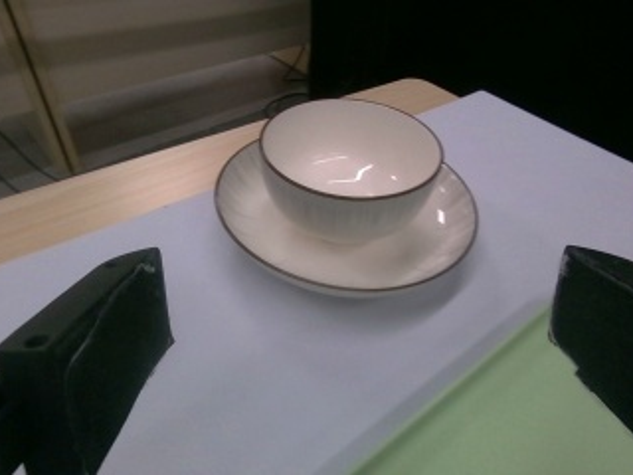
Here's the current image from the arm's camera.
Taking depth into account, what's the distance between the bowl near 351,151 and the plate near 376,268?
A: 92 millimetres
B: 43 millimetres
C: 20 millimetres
A
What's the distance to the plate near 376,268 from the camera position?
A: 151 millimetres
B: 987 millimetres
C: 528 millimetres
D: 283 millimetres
D
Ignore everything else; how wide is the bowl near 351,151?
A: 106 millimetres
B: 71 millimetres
A
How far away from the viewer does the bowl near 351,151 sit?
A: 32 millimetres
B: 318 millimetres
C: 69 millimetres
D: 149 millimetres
B
